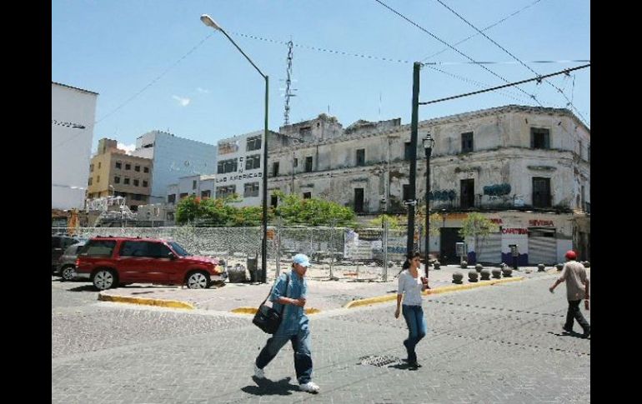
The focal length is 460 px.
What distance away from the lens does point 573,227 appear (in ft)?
113

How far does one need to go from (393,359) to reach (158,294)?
8303mm

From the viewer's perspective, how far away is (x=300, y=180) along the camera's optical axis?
50281 mm

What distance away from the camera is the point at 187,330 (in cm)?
844

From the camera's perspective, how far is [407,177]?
42094 mm

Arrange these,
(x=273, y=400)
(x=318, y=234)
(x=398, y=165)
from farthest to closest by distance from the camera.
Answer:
(x=398, y=165)
(x=318, y=234)
(x=273, y=400)

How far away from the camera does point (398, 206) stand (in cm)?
4181

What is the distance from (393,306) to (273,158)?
42.7m

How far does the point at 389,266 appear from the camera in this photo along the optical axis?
21047mm

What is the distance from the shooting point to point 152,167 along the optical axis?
7456cm

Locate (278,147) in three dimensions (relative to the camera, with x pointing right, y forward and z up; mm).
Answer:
(-5132, 54719, 6577)

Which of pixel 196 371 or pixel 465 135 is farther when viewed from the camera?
pixel 465 135

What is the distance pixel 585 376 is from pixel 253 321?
4.24 m

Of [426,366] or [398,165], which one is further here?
[398,165]

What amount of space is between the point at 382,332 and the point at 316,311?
2.61 meters

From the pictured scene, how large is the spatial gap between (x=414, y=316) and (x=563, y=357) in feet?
7.88

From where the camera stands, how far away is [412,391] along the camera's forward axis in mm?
5152

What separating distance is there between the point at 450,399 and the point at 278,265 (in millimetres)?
12884

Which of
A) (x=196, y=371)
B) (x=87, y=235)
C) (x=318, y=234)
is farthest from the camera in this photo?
(x=87, y=235)

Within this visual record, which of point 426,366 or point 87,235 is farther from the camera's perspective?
point 87,235

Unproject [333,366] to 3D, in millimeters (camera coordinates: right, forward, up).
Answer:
(174, 6148, -2217)

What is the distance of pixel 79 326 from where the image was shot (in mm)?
8625

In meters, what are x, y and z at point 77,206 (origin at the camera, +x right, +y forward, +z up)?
(-20.32, 38.16, -0.35)
